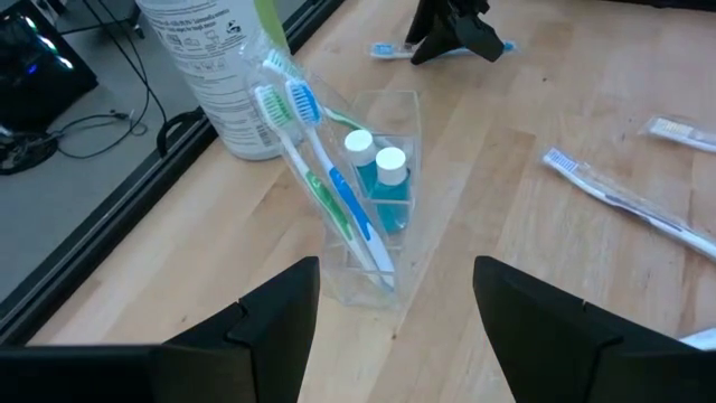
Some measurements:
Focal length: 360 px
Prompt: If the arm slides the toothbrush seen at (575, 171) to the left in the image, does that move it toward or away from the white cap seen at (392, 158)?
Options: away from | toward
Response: toward

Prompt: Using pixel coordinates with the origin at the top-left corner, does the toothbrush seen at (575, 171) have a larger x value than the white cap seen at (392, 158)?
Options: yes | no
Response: yes

